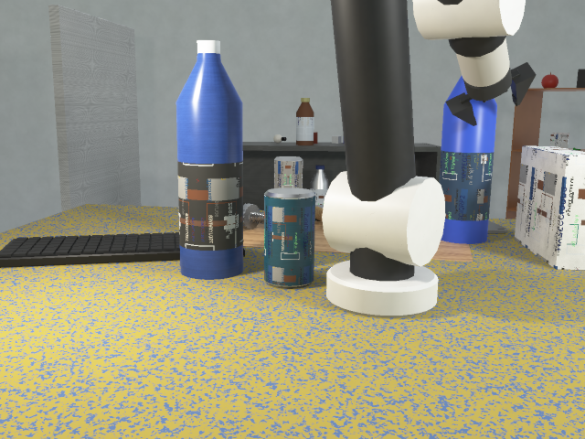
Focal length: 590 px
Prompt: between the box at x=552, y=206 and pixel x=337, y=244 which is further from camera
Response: The box at x=552, y=206

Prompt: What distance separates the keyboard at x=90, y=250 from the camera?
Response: 86.8 cm

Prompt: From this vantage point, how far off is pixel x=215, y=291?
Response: 74.2 cm

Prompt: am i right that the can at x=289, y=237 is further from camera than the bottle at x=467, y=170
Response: No

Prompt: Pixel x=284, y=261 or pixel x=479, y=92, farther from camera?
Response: Pixel x=479, y=92

